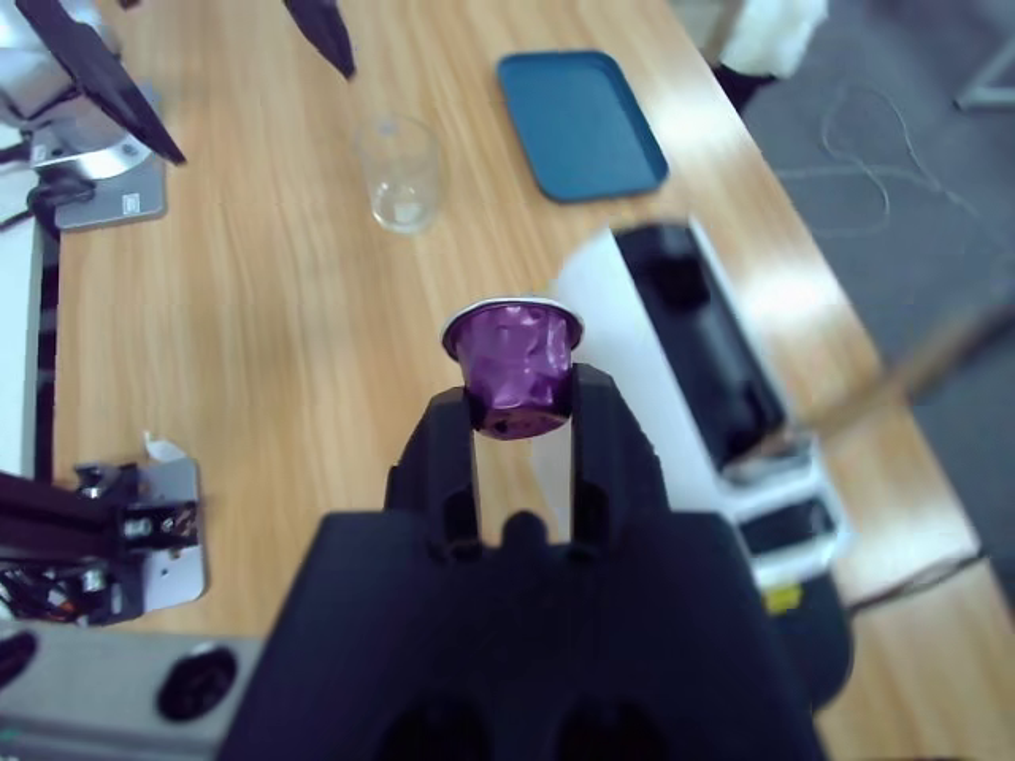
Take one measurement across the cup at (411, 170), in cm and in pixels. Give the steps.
Actual size: about 8.2 cm
Edge pixels: (367, 182), (438, 164)
Apparent size = sqrt((438 - 367)^2 + (182 - 164)^2) = 73 px
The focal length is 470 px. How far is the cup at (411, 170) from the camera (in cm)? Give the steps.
Distance from the camera = focal length * actual size / apparent size = 470 * 8.2 / 73 = 52.8 cm
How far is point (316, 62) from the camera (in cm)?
56.5
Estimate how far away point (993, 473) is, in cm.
142.0
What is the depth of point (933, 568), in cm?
45.2
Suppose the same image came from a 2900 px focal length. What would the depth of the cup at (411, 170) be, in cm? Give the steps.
Distance from the camera = focal length * actual size / apparent size = 2900 * 8.2 / 73 = 325.8 cm
